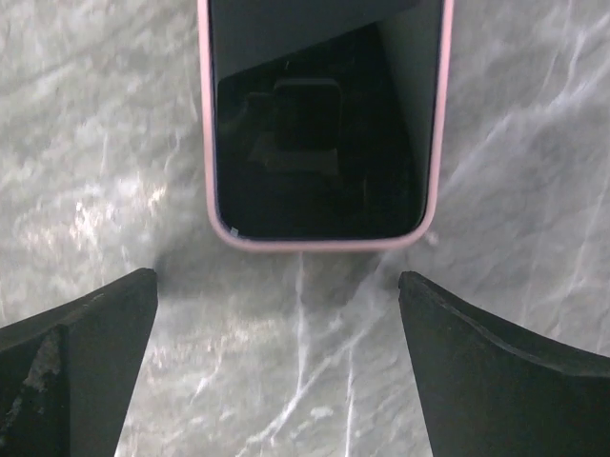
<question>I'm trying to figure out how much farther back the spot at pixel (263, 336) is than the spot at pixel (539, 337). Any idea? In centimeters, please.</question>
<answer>7.3 centimeters</answer>
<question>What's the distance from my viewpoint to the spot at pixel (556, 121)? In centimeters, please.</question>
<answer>14.4 centimeters</answer>
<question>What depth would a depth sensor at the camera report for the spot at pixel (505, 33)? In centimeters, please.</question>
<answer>13.7 centimeters</answer>
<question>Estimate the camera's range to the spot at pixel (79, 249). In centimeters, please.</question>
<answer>14.8 centimeters</answer>
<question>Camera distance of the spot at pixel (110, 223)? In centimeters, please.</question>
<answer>14.7 centimeters</answer>
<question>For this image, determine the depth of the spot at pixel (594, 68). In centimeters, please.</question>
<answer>14.1 centimeters</answer>
